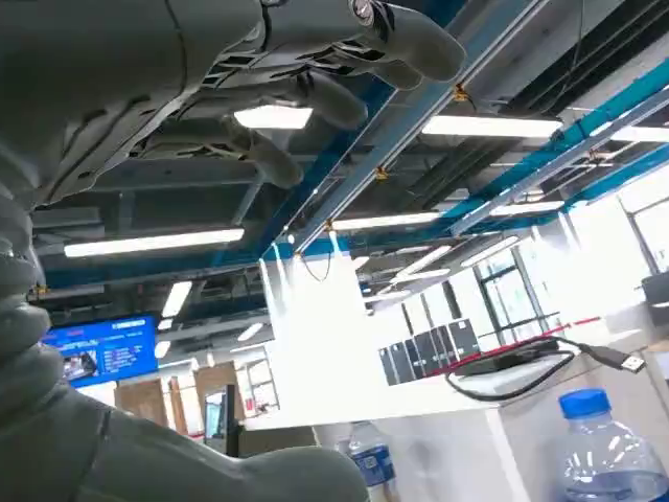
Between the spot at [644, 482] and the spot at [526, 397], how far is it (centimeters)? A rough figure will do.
8
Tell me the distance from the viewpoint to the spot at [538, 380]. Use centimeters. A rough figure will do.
32
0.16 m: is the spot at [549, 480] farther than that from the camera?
yes
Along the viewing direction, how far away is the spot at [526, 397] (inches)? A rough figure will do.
13
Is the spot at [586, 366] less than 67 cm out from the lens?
yes
